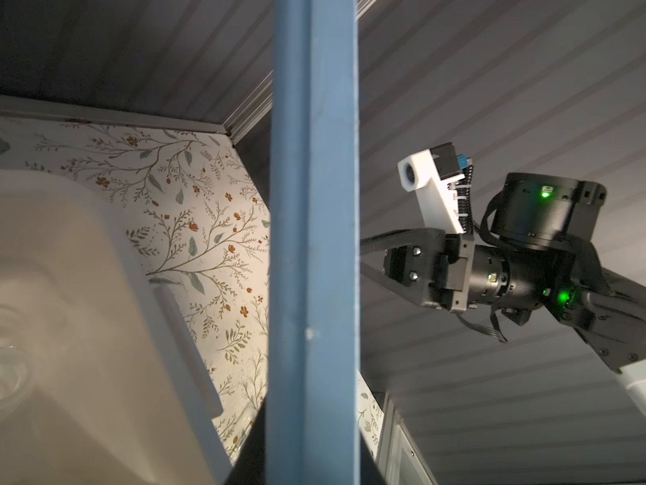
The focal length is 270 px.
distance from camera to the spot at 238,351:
0.388m
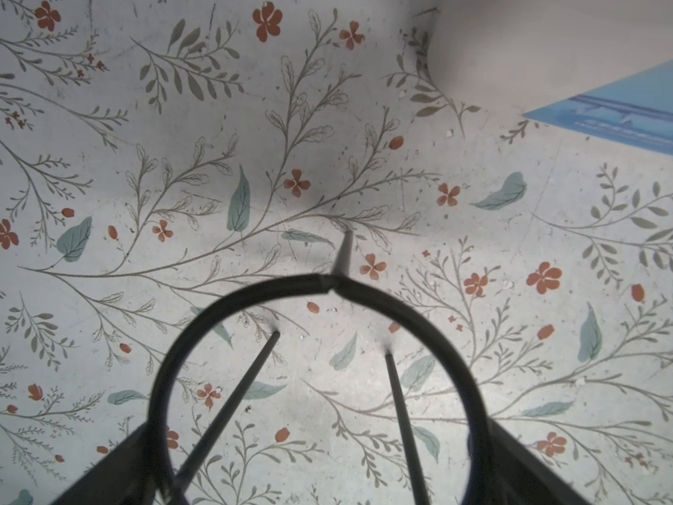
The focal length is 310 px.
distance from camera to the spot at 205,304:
0.191m
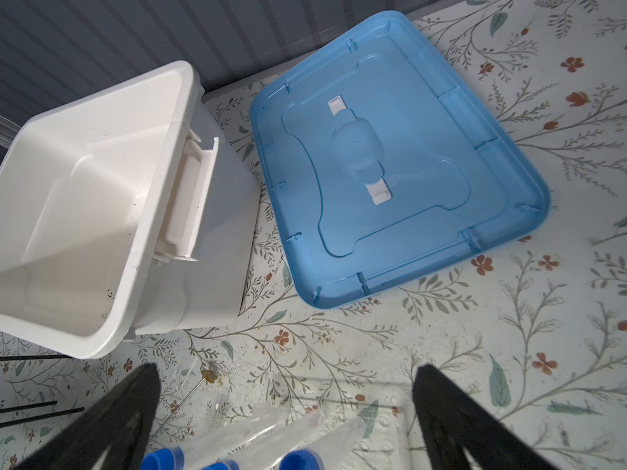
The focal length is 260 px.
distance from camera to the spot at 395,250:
0.280m
